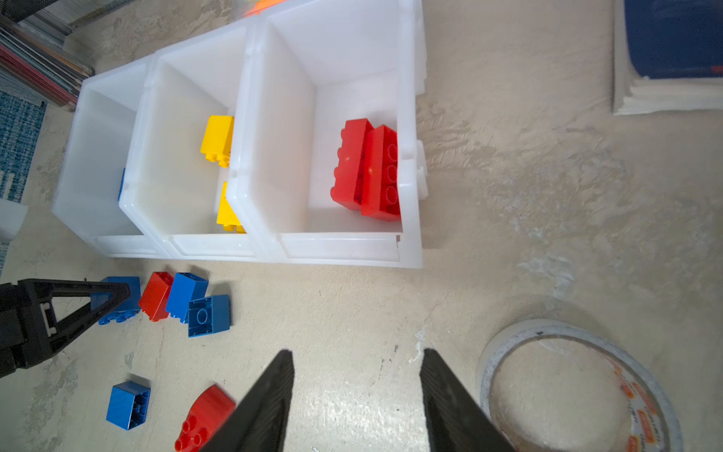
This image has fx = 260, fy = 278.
Input: Which of the gripper's sides, left or right, faces away from the red lego located at (156, 292) from the wrist camera's view?
Output: Right.
Input: In a list sorted by decreasing x-coordinate, would an object exactly at the image centre come before or after the dark blue lego located at (209, 311)?
Output: Before.
